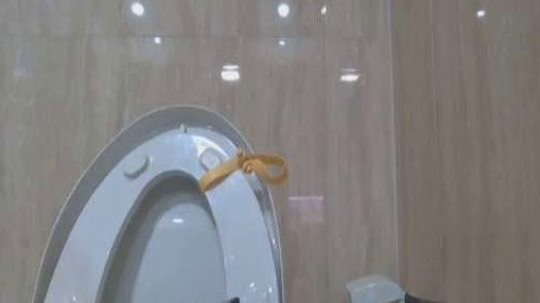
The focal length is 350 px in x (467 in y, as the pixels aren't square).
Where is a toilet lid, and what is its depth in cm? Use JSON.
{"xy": [145, 249], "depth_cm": 58.7}
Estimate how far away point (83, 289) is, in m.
0.540
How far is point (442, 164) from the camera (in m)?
0.665
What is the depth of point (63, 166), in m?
0.874
